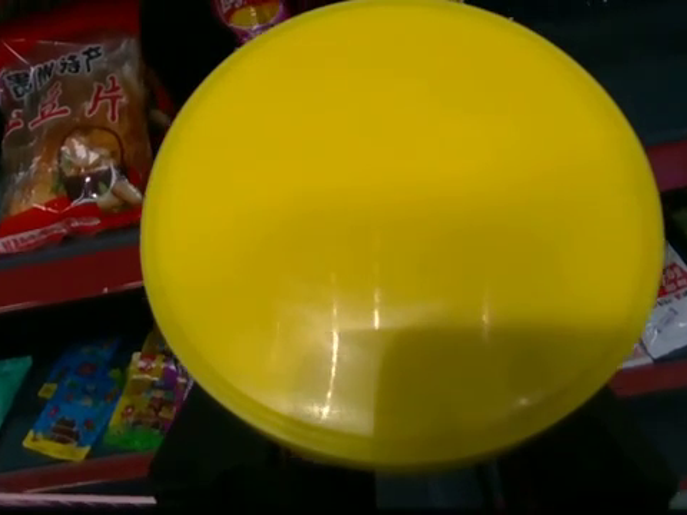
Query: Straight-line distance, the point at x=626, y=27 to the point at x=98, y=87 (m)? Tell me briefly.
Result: About 0.610m, straight-line.
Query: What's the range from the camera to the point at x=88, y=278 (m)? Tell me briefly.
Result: Estimated at 0.440m.
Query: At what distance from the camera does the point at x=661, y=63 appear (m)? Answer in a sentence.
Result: I'd say 0.501m.
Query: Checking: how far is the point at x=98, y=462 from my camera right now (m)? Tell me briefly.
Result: Around 0.750m.
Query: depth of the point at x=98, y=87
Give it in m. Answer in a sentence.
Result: I'd say 0.464m.
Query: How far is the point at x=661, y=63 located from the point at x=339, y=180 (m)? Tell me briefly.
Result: About 0.590m apart.
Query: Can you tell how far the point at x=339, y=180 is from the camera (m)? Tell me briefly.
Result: 0.065m.
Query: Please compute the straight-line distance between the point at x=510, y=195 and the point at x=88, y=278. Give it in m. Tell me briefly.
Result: ~0.460m
